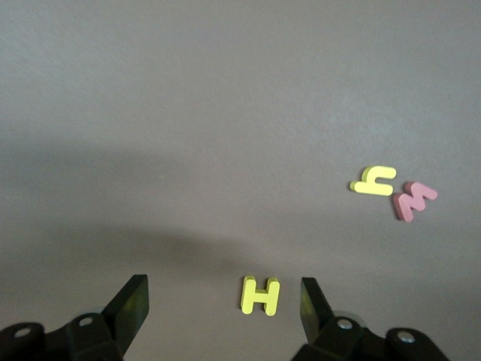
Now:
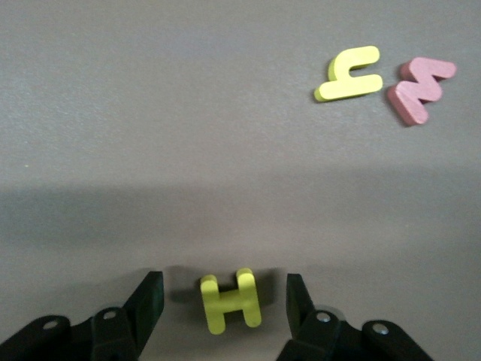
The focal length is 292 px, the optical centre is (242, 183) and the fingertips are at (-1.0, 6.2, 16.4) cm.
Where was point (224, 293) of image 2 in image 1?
[257, 289]
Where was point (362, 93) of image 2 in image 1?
[378, 194]
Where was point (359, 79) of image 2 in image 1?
[379, 185]
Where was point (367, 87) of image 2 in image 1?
[382, 191]
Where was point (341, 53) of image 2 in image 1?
[373, 166]
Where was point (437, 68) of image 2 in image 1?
[426, 192]
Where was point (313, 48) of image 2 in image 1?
[356, 157]
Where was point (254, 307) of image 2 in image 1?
[274, 302]
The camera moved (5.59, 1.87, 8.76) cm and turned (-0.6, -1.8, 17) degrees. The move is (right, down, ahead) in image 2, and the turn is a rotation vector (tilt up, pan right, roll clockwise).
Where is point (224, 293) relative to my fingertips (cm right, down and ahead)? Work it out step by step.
Match in image 1: (257, 289)
Lens distortion: small
With the camera's turn undone = (257, 289) rotated by (0.6, 1.8, -17) degrees = (296, 276)
Shift in x = 296 − 224 = 72 px
Pixels from centre = 296 − 242 = 54 px
Depth = (focal length × move right − pixels from centre × move ahead) / shift = (292 × 5.59 − 54 × 8.76) / 72 = (1632.28 − 473.04) / 72 = 1159.24 / 72 = 16.1 cm
Right of the camera = (x − centre x) × depth / focal length = (224 − 242) × 16.1 / 292 = -1.0 cm
Down from the camera = (y − centre y) × depth / focal length = (293 − 183) × 16.1 / 292 = 6.1 cm
Offset = (right, down, depth) − fingertips = (-1.0, 6.1, 16.1) − (-1.0, 6.2, 16.4) = (0.0, -0.1, -0.3) cm
Between the fingers? yes
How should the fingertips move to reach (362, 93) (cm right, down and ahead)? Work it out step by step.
Match in image 1: (378, 194)
Lens distortion: small
With the camera's turn undone = (378, 194) rotated by (0.6, 1.8, -17) degrees = (386, 149)
Shift in y = 149 − 93 = 56 px
Pixels from centre = 149 − 183 = -34 px
Depth = (focal length × move down − pixels from centre × move ahead) / shift = (292 × 1.87 − (-34) × 8.76) / 56 = (546.04 − (-297.84)) / 56 = 843.88 / 56 = 15.1 cm
Right of the camera = (x − centre x) × depth / focal length = (362 − 242) × 15.1 / 292 = 6.2 cm
Down from the camera = (y − centre y) × depth / focal length = (93 − 183) × 15.1 / 292 = -4.7 cm
Offset = (right, down, depth) − fingertips = (6.2, -4.7, 15.1) − (-1.0, 6.2, 16.4) = (7.2, -10.9, -1.3) cm
Between the fingers? no
